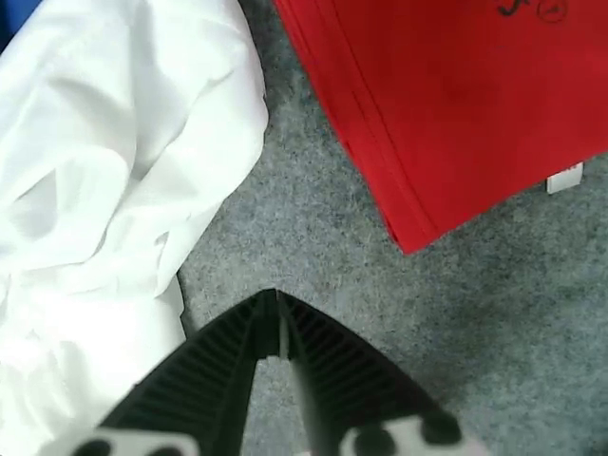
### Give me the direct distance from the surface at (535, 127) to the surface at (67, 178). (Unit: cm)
19.4

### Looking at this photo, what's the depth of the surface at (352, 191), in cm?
20.8

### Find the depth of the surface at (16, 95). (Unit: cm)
14.6

